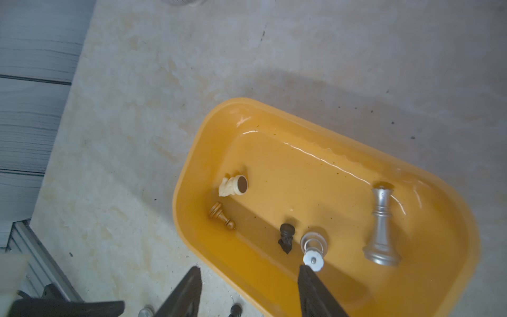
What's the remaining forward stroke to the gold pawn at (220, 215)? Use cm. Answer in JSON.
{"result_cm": 12.5}
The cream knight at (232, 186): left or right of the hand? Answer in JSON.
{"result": "left"}
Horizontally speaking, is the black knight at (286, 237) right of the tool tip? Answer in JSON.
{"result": true}
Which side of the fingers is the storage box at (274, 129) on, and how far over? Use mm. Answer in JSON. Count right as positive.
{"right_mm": 28}
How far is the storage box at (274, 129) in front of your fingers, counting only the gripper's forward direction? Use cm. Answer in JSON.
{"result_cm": 16.1}
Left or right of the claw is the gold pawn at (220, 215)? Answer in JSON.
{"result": "left"}
